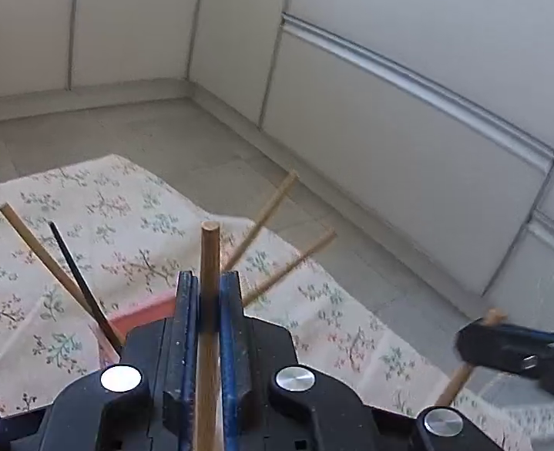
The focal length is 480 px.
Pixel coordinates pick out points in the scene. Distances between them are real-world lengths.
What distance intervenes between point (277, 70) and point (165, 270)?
2.672 feet

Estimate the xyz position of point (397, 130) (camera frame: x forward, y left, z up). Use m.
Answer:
(0.962, -0.255, 0.192)

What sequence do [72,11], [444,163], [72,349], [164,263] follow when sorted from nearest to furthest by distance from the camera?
[72,349] < [164,263] < [444,163] < [72,11]

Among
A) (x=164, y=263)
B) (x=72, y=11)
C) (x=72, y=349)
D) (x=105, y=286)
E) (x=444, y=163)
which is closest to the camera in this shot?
(x=72, y=349)

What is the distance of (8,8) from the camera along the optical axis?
0.979 meters

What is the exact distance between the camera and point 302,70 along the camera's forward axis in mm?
1111

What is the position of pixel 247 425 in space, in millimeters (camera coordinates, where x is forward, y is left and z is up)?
(76, 4, -34)

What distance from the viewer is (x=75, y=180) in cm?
59.1

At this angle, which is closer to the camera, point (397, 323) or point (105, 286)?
point (105, 286)

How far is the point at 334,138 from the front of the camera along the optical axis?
43.18 inches

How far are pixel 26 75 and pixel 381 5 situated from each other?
3.094 feet

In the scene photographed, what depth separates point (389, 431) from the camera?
0.079 metres

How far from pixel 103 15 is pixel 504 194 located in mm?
1111

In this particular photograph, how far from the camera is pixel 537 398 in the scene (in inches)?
31.94

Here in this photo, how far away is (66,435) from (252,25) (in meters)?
1.272

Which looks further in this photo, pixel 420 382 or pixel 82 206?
pixel 82 206

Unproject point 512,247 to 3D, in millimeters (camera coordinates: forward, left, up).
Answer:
(822, -446, -51)

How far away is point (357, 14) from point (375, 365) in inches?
29.86

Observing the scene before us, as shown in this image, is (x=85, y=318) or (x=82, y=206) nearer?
(x=85, y=318)

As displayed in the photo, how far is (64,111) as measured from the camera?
1.283 meters

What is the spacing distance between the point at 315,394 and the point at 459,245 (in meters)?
0.912

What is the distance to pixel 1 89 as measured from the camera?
1102mm

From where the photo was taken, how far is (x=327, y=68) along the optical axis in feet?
3.454
